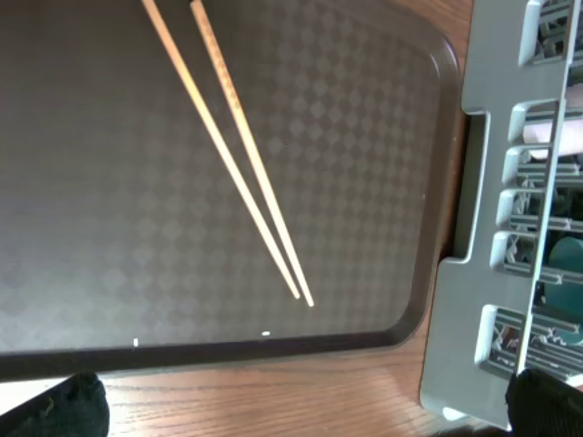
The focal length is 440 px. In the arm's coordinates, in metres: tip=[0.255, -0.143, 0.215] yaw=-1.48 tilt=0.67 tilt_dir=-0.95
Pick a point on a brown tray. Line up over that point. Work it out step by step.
Brown tray: at (67, 242)
Going straight down, the gripper lands at: (106, 253)
Gap right in the image ~ -0.021 m
Gap up in the image ~ 0.008 m
Image right, in the arm's axes = (cos(yaw), sin(yaw)) = (cos(-1.48), sin(-1.48)) = (0.091, -0.996)
Image up, in the arm's axes = (-sin(yaw), cos(yaw)) = (0.996, 0.091)
Move = gap right * image right + gap up * image up = -0.021 * (0.091, -0.996) + 0.008 * (0.996, 0.091) = (0.006, 0.022) m
New position = tip + move = (0.255, -0.143) + (0.006, 0.022) = (0.261, -0.121) m
Distance to move = sqrt(0.006**2 + 0.022**2) = 0.023 m
Lined up before moving (within 0.02 m)? 0.023 >= 0.02, so no
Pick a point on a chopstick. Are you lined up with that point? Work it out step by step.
Chopstick: at (222, 66)
Going straight down, the gripper lands at: (106, 253)
Gap right in the image ~ 0.081 m
Gap up in the image ~ 0.126 m
Image right, in the arm's axes = (cos(yaw), sin(yaw)) = (cos(-1.48), sin(-1.48)) = (0.091, -0.996)
Image up, in the arm's axes = (-sin(yaw), cos(yaw)) = (0.996, 0.091)
Move = gap right * image right + gap up * image up = 0.081 * (0.091, -0.996) + 0.126 * (0.996, 0.091) = (0.133, -0.069) m
New position = tip + move = (0.255, -0.143) + (0.133, -0.069) = (0.388, -0.212) m
Distance to move = sqrt(0.133**2 + (-0.069)**2) = 0.150 m
Lined up (within 0.02 m)? 0.150 >= 0.02, so no
